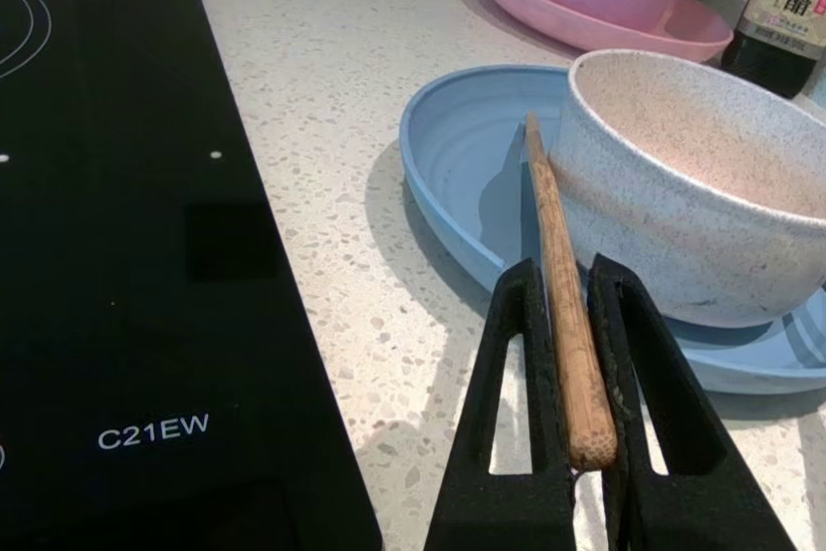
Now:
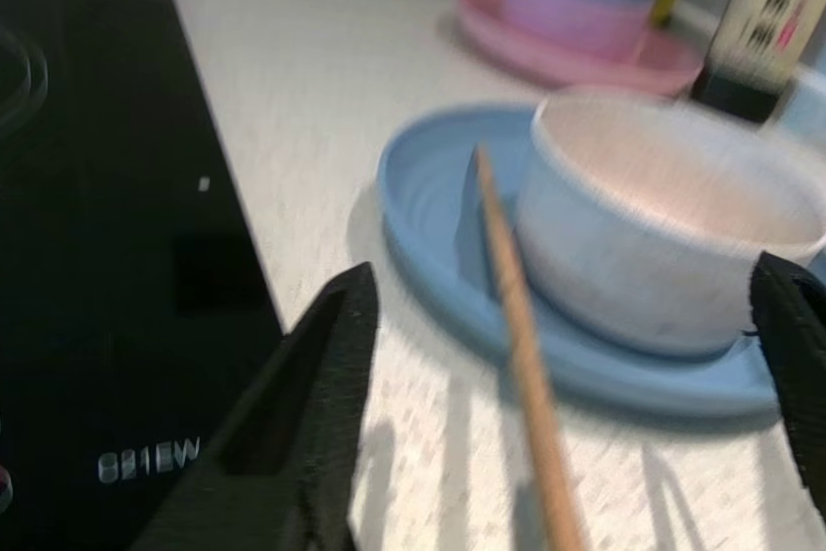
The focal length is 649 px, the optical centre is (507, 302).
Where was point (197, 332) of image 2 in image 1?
[207, 299]
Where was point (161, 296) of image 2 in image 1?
[169, 260]
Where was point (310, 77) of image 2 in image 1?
[326, 38]
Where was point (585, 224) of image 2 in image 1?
[623, 191]
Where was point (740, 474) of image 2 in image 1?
[781, 461]
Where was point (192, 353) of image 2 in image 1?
[202, 321]
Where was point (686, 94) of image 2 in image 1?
[715, 64]
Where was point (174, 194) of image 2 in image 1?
[185, 156]
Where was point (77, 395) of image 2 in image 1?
[78, 363]
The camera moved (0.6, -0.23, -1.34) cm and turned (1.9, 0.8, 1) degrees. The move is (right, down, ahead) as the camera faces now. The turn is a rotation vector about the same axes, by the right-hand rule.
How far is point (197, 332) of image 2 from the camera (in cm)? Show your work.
Match in image 1: (207, 299)
Lens distortion: small
With the camera's turn undone = (207, 299) rotated by (-1.9, -0.8, -1) degrees = (196, 326)
Parallax in y = 326 - 332 = -6 px, too small to triangulate
Depth by eye ≈ 18.8 cm
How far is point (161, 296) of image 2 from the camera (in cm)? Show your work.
Match in image 1: (169, 260)
Lens distortion: small
With the camera's turn undone = (169, 260) rotated by (-1.9, -0.8, -1) degrees = (157, 287)
Parallax in y = 287 - 296 = -9 px, too small to triangulate
Depth by eye ≈ 19.5 cm
